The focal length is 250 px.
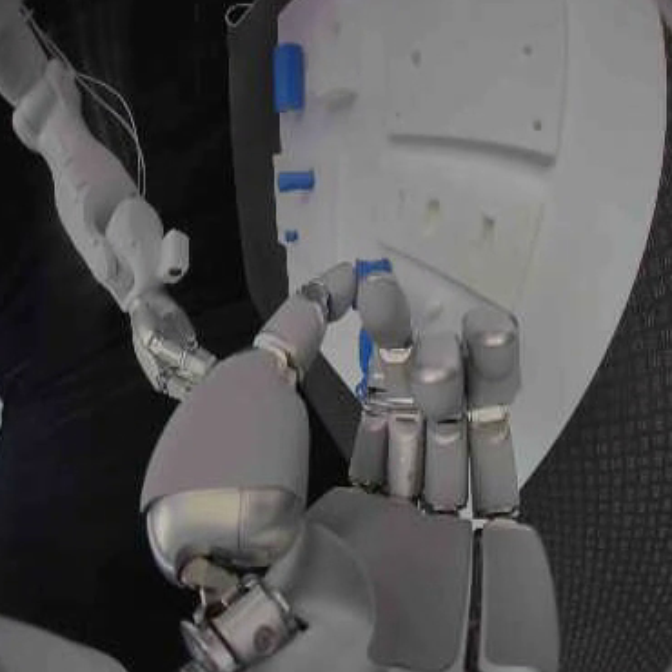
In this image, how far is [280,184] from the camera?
22.1 cm

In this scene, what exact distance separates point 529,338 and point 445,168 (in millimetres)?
94

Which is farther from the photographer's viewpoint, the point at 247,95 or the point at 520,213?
the point at 247,95

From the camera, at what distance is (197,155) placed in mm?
646

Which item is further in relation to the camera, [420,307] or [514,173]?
[420,307]

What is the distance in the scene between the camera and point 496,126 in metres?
0.091

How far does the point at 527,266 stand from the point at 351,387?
228 mm

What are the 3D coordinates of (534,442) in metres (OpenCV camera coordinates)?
(0.124, 0.052, 0.118)

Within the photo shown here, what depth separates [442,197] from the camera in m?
0.133

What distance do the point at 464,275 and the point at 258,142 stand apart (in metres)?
0.416

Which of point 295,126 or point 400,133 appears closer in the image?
point 400,133

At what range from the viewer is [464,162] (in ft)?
0.389

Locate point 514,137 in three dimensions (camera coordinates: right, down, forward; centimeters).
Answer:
(8.5, -7.8, 8.5)

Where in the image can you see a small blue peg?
[365,360]

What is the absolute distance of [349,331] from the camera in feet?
0.892

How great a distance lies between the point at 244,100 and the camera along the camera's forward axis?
40.3 cm

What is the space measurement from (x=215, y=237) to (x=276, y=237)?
1.567 feet

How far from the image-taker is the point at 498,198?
104 millimetres
